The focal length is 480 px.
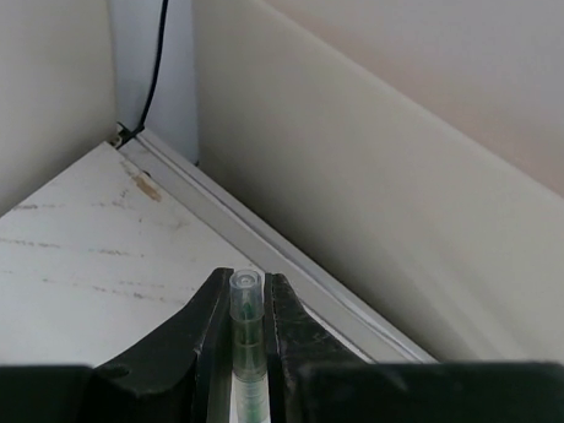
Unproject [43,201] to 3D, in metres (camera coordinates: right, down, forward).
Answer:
(-0.189, -0.008, 0.374)

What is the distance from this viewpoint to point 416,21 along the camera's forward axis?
0.934 feet

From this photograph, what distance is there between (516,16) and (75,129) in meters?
0.33

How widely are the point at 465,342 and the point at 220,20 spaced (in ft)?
1.11

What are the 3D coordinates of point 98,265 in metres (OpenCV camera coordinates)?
(-0.141, 0.042, 0.364)

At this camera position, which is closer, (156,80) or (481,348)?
(481,348)

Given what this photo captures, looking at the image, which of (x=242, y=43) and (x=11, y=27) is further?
(x=242, y=43)

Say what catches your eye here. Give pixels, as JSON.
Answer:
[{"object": "thin green pen", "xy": [249, 418]}]

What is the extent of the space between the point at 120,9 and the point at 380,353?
40.9 centimetres

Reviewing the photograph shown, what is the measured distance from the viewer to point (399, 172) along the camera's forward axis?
0.35 m

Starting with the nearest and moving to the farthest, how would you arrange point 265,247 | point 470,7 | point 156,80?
point 470,7, point 265,247, point 156,80

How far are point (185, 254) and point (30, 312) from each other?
12.2cm

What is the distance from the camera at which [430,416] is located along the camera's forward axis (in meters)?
0.03

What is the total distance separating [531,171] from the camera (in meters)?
0.29

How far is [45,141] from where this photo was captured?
1.233 feet

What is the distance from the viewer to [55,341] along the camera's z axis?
32.8cm

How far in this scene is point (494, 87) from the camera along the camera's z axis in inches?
10.85

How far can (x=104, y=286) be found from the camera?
14.08 inches
